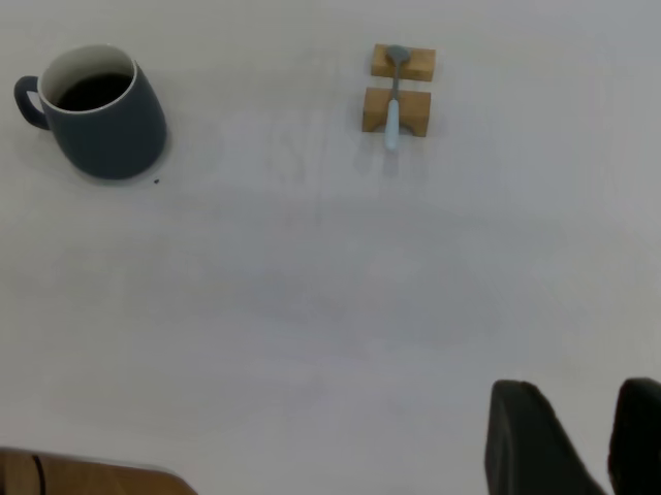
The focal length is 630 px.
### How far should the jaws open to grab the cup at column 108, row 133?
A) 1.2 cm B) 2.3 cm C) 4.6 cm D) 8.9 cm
D)

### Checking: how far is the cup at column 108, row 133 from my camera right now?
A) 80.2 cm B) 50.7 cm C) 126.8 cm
B)

